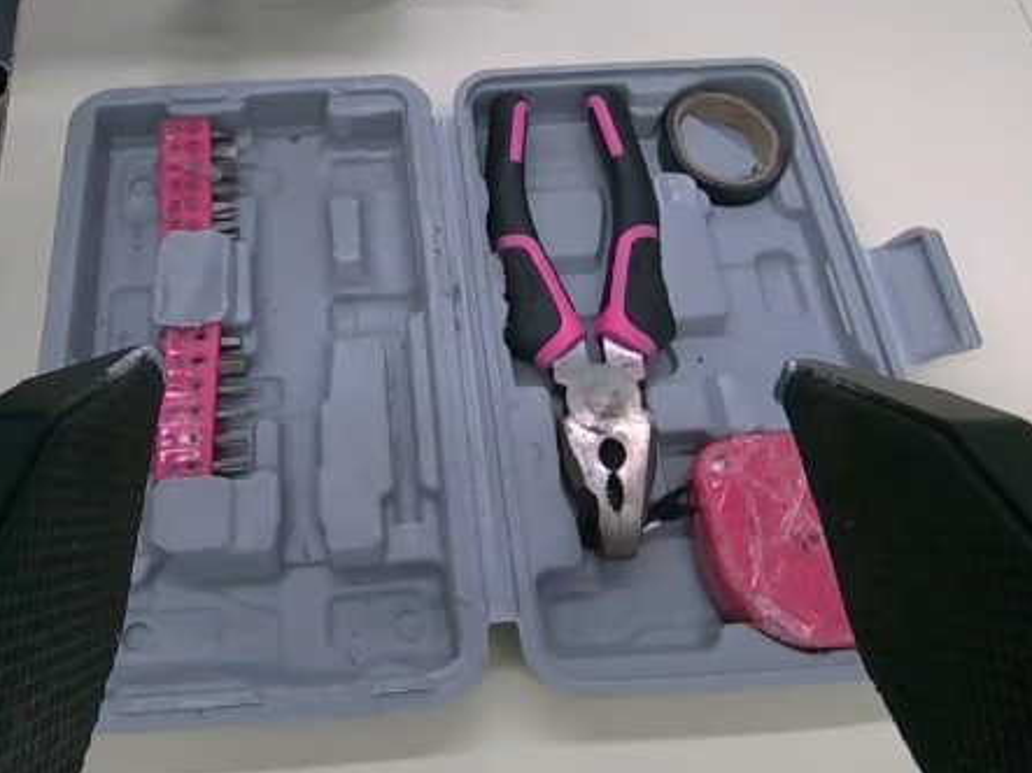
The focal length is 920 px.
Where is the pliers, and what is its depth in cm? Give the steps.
Location: (606, 427)
Edge pixels: (505, 335), (671, 311)
Size in pixels = √((671 − 505)² + (335 − 311)²) = 168 px
Real size ≈ 5.0 cm
Distance = focal length × real size ÷ size in pixels = 920 × 5.0 ÷ 168 = 27.4 cm
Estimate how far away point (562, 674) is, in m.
0.23
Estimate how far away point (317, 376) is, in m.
0.27
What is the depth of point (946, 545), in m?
0.07
